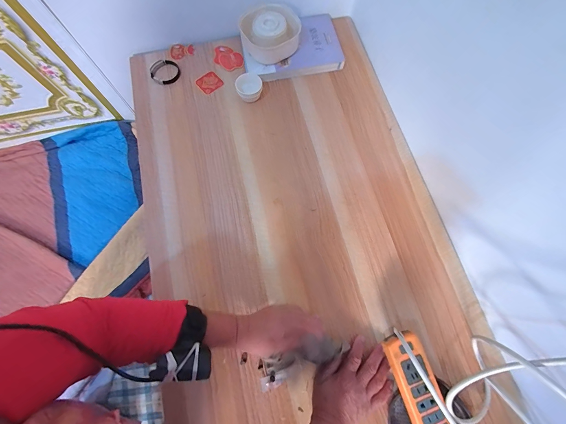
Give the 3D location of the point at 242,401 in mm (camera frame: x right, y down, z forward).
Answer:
(-71, 328, 451)

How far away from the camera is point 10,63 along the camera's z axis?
25.75 inches

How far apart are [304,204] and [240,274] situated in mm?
194

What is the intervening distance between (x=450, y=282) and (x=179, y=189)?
0.58 metres

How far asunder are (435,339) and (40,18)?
1071mm

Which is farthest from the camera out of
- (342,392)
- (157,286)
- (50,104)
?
(50,104)

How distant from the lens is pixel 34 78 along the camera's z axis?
0.70m

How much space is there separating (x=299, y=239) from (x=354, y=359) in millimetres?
229

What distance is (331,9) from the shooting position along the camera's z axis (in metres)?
0.71

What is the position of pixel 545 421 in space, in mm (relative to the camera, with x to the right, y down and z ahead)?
(437, 349, 435)

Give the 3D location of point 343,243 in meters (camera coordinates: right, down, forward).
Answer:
(0.122, 0.064, 0.526)

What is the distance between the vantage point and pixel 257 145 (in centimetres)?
59.3

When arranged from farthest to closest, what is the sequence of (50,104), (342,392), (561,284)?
(50,104)
(342,392)
(561,284)

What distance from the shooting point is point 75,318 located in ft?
1.01

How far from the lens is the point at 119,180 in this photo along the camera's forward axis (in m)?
0.88

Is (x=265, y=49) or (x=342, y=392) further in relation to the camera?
(x=265, y=49)

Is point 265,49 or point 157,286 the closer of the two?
point 157,286

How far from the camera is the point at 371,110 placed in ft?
2.05

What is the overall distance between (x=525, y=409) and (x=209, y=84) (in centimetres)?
92.8

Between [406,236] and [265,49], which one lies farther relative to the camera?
[265,49]

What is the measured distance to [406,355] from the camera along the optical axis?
1.359 feet

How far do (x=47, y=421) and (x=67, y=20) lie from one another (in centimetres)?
96.2

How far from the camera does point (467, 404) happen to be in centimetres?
45.0
